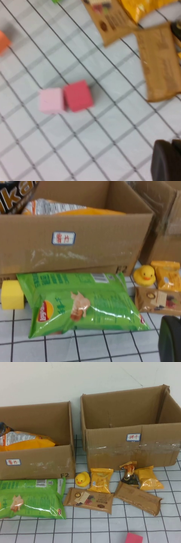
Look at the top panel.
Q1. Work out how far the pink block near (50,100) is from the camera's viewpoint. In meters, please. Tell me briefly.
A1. The depth of the pink block near (50,100) is 0.341 m.

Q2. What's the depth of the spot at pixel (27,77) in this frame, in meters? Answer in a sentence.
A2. Along the camera's viewing axis, the spot at pixel (27,77) is 0.392 m out.

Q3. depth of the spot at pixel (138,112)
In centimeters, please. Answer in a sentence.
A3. The spot at pixel (138,112) appears at a camera distance of 36.8 cm.

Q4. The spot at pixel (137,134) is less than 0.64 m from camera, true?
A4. Yes

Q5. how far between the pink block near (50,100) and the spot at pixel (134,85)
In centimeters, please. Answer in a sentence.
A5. The vector from the pink block near (50,100) to the spot at pixel (134,85) has a length of 13.9 cm.

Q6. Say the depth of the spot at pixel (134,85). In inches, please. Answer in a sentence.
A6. Seen from the camera, the spot at pixel (134,85) lies at a depth of 14.9 in.

